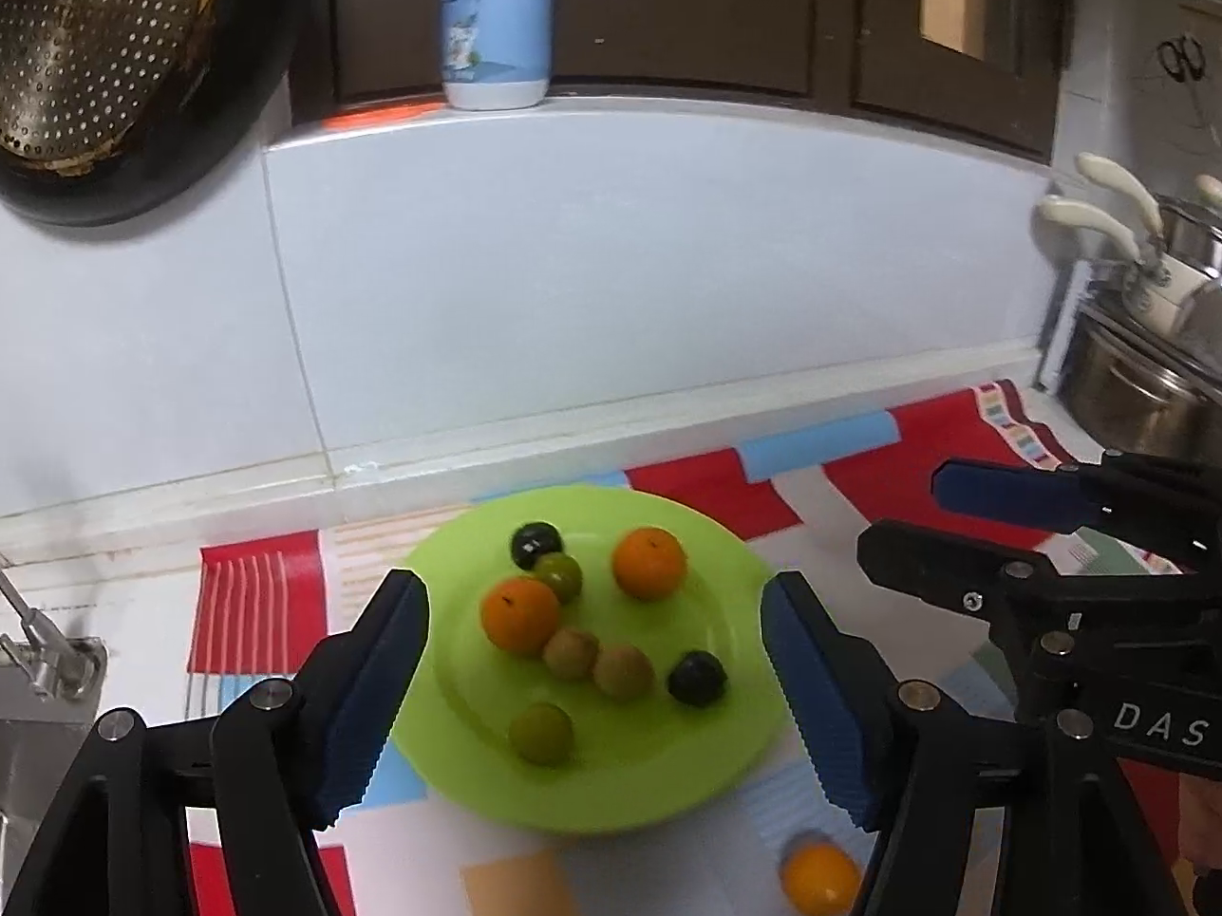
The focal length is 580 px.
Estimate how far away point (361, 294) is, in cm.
29.0
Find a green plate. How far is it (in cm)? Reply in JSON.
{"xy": [646, 758], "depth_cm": 23.1}
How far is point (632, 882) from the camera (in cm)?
18.7
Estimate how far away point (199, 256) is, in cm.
24.4
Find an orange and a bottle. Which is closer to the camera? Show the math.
Orange: pixel (650, 557), depth ≈ 30.3 cm
Bottle: pixel (482, 5), depth ≈ 23.2 cm
Depths: 23.2 < 30.3
Closer: bottle
